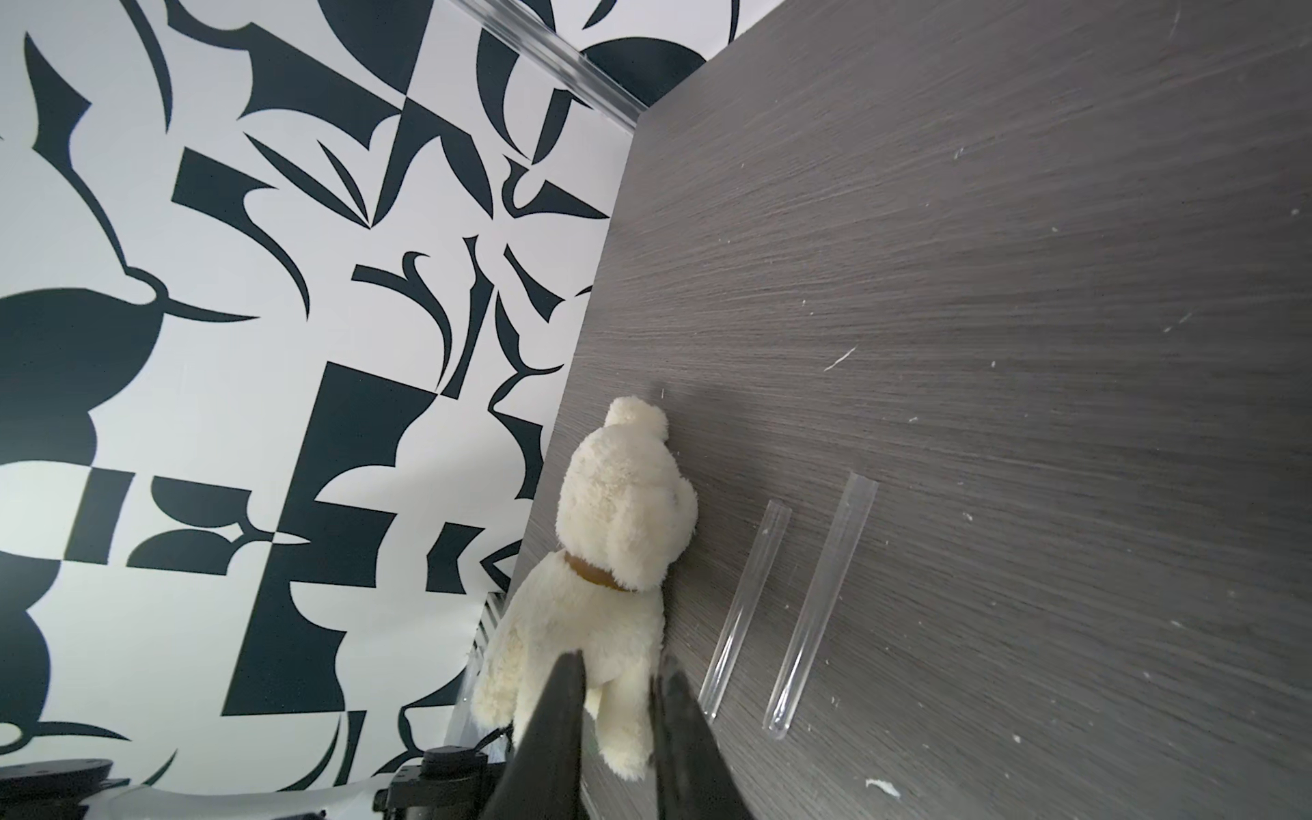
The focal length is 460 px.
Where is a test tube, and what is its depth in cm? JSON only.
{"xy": [858, 497], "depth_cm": 26.5}
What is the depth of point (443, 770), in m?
0.376
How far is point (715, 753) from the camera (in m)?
0.072
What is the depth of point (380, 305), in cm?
58.6
